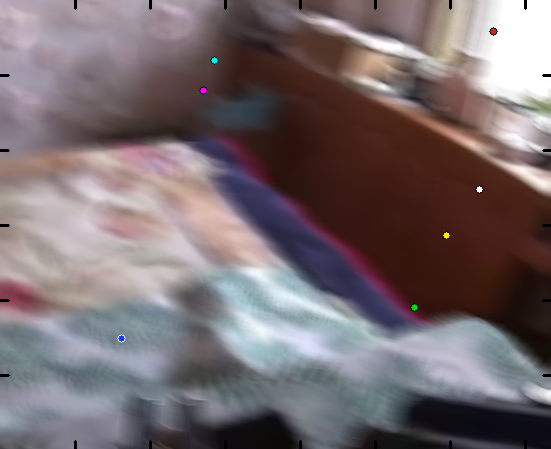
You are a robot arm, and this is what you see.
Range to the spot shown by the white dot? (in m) The estimated depth of the spot shown by the white dot from the camera is 1.35 meters.
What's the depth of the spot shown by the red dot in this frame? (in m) The estimated depth of the spot shown by the red dot from the camera is 1.78 meters.
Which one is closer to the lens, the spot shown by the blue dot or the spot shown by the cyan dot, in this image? Between the spot shown by the blue dot and the spot shown by the cyan dot, the one that comes first in depth is the spot shown by the blue dot.
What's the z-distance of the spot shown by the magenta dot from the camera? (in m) Measured from the camera, the spot shown by the magenta dot is 2.19 meters away.
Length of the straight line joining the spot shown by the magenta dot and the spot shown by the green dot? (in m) The segment joining the spot shown by the magenta dot and the spot shown by the green dot has a length of 1.30 meters.
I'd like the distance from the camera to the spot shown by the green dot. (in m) Relative to the camera, the spot shown by the green dot sits at a depth of 1.57 meters.
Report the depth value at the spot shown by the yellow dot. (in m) In camera coordinates, the spot shown by the yellow dot has a depth of 1.46 meters.
